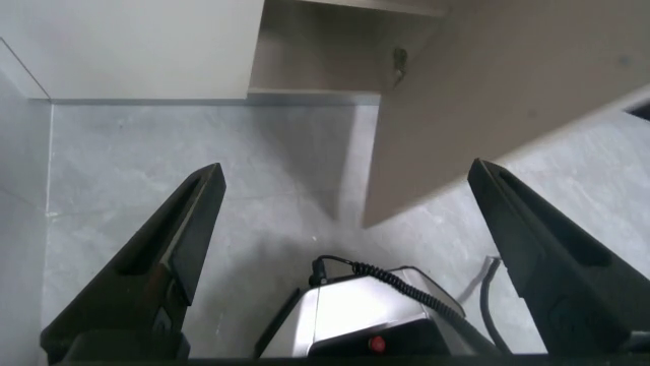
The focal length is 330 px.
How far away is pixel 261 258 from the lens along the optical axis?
79.5 cm

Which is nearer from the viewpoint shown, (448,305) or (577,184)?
(448,305)

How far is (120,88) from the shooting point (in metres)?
0.662

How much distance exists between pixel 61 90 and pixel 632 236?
1877mm

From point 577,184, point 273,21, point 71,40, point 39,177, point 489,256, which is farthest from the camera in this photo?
point 577,184

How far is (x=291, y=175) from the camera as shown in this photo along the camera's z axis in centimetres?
88.6

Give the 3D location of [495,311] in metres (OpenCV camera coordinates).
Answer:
(0.502, 0.356, 0.961)

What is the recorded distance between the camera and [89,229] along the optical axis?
2.273ft

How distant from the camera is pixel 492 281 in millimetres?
985

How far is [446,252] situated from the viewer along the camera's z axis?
97.4cm

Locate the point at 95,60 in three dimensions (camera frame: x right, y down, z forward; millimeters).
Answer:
(-405, -231, 577)

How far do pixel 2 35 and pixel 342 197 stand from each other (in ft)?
2.398

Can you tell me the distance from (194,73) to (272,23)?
1.001 feet

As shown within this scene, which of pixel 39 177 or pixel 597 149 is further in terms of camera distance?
pixel 597 149

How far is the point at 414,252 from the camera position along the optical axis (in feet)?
3.080

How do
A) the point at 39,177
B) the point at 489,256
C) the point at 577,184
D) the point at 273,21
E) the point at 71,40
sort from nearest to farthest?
1. the point at 71,40
2. the point at 39,177
3. the point at 273,21
4. the point at 489,256
5. the point at 577,184

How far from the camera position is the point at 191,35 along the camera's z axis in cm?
56.7

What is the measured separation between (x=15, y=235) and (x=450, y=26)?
914 millimetres

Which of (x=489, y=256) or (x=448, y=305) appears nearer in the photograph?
(x=448, y=305)

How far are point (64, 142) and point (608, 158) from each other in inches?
73.28

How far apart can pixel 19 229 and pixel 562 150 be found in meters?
1.613

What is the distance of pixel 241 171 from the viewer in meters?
0.842

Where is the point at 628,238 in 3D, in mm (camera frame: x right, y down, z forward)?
(1185, 186, 1265)
